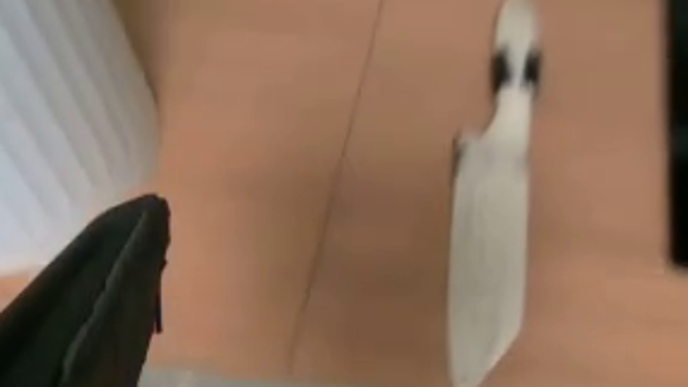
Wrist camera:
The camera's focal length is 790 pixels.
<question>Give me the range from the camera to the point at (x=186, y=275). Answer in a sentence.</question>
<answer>The camera is separated from the point at (x=186, y=275) by 44.9 cm.</answer>
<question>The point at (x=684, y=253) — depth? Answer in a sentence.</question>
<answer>From the lens, the point at (x=684, y=253) is about 43.8 cm away.</answer>
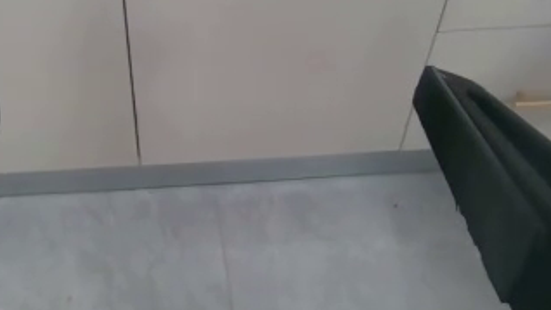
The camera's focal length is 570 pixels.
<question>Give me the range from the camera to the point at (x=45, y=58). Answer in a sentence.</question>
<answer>The camera is separated from the point at (x=45, y=58) by 71.6 cm.</answer>
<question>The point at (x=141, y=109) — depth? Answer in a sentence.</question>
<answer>From the lens, the point at (x=141, y=109) is about 82.3 cm away.</answer>
